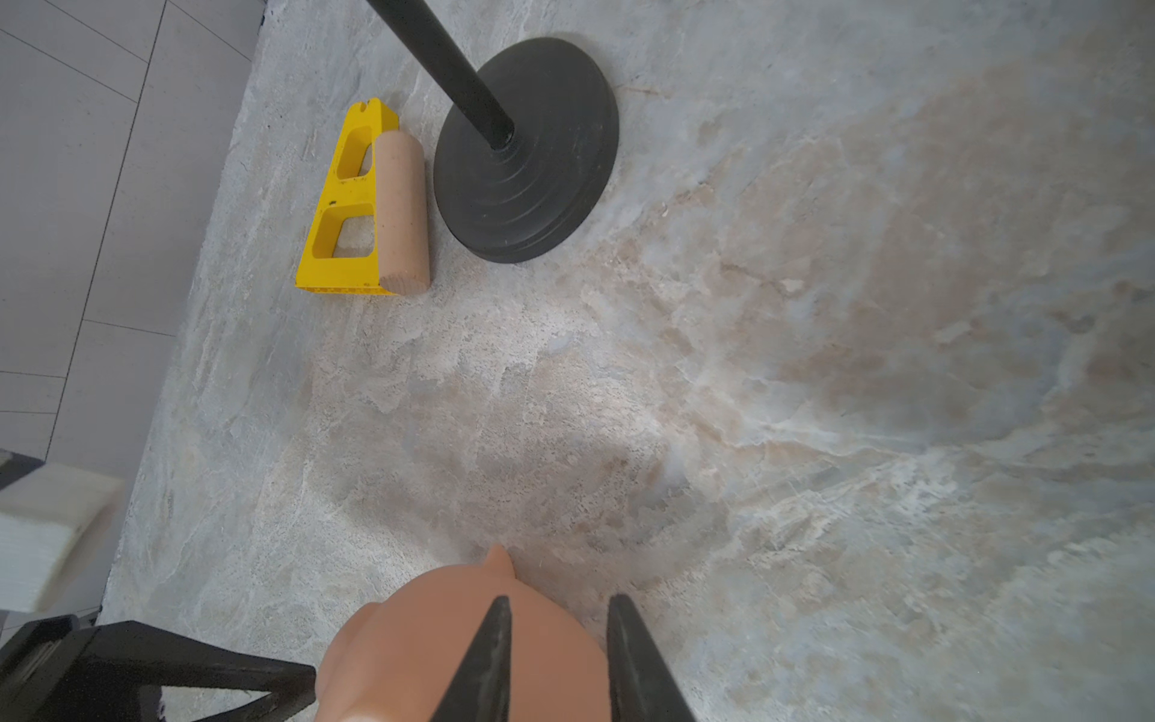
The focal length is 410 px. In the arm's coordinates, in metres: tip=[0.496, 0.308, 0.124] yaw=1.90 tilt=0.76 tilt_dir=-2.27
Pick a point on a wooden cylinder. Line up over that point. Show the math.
Wooden cylinder: pixel (399, 159)
Where the gripper would land: (661, 537)
Offset right in the image ≈ -0.150 m
Offset up in the image ≈ 0.207 m
Image right, in the arm's axes = (cos(yaw), sin(yaw)) = (cos(1.90), sin(1.90)) = (-0.323, 0.946)
Image up, in the arm's axes = (-sin(yaw), cos(yaw)) = (-0.946, -0.323)
Move = offset right × image right + offset up × image up = -0.150 × (-0.323, 0.946) + 0.207 × (-0.946, -0.323) = (-0.147, -0.209) m
New position = tip + move = (0.496, 0.308) + (-0.147, -0.209) = (0.349, 0.099) m
Distance to move = √((-0.147)² + (-0.209)²) = 0.256 m
Lined up before the move (within 0.02 m)? 0.256 ≥ 0.02, so no
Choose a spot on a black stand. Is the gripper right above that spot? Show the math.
Black stand: pixel (527, 144)
Where the gripper would land: (661, 537)
Offset right in the image ≈ -0.060 m
Offset up in the image ≈ 0.192 m
Image right, in the arm's axes = (cos(yaw), sin(yaw)) = (cos(1.90), sin(1.90)) = (-0.323, 0.946)
Image up, in the arm's axes = (-sin(yaw), cos(yaw)) = (-0.946, -0.323)
Move = offset right × image right + offset up × image up = -0.060 × (-0.323, 0.946) + 0.192 × (-0.946, -0.323) = (-0.162, -0.119) m
New position = tip + move = (0.496, 0.308) + (-0.162, -0.119) = (0.334, 0.189) m
Distance to move = √((-0.162)² + (-0.119)²) = 0.201 m
Lined up (within 0.02 m)? 0.201 ≥ 0.02, so no
